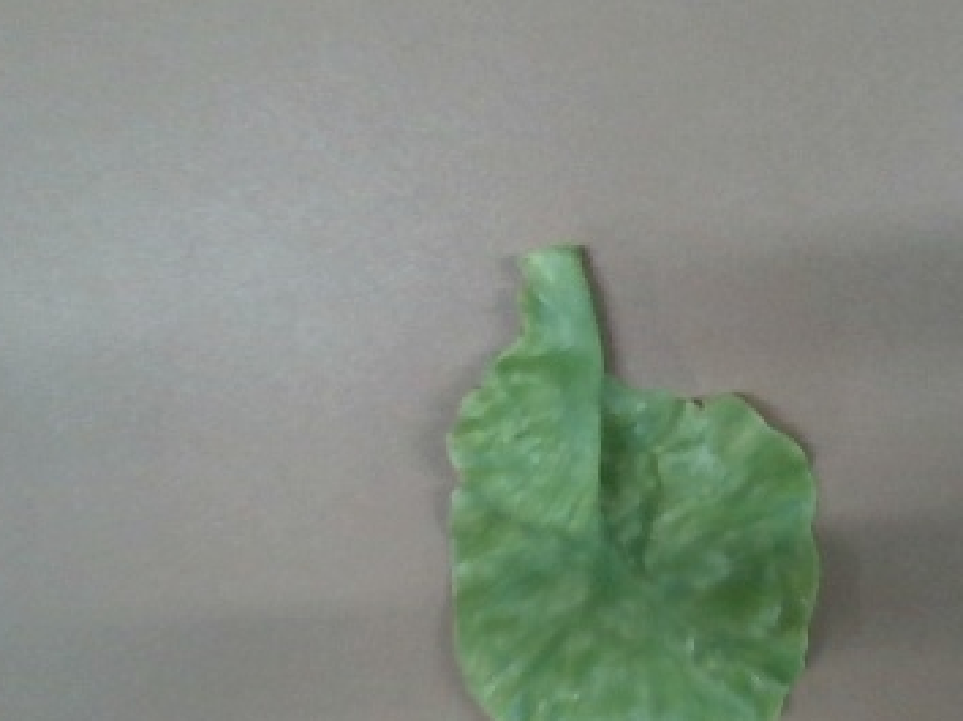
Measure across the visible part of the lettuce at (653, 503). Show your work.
Physical size ~ 10.2 cm
Opposite edges: (451, 511), (818, 497)
Size in the image = sqrt((818 - 451)**2 + (511 - 497)**2) = 367 px
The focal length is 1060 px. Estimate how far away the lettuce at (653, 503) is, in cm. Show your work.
Depth = focal length * physical size / size in the image = 1060 * 10.2 / 367 = 29.5 cm
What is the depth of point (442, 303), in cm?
29.5
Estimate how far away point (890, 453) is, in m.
0.295
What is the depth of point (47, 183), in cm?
29.4
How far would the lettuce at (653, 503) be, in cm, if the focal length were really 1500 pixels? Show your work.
Depth = focal length * physical size / size in the image = 1500 * 10.2 / 367 = 41.7 cm
